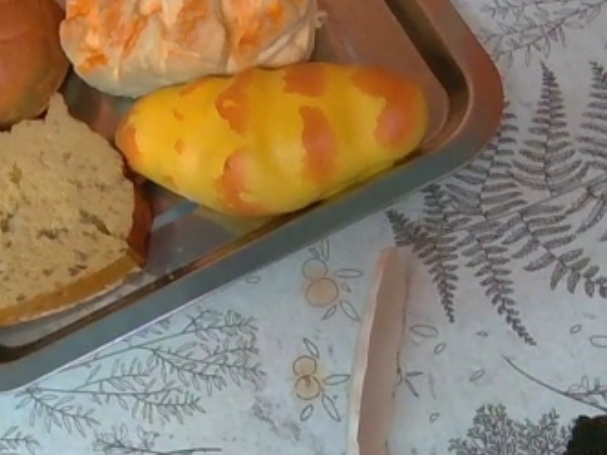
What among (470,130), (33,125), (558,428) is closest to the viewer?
(558,428)

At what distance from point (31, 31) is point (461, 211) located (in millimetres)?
199

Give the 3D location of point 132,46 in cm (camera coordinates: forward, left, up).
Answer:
(28.7, 7.1, 7.5)

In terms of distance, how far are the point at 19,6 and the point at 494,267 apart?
229 millimetres

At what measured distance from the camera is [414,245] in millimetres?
280

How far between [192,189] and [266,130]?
40mm

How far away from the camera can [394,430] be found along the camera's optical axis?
0.259 meters

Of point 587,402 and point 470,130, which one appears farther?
point 470,130

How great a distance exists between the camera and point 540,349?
26.0 centimetres

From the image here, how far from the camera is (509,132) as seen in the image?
0.287 m

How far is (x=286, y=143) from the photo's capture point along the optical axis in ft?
0.855

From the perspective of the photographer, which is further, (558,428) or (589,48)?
(589,48)

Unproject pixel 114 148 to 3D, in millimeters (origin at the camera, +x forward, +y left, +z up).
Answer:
(290, 79, 33)

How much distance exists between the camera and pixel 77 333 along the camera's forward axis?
279 millimetres

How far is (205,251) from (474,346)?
11.0cm

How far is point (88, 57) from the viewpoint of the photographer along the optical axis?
0.976 feet

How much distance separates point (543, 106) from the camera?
0.288 m

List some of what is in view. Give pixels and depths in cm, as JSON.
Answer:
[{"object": "brown tray", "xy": [461, 86], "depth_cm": 28.9}]
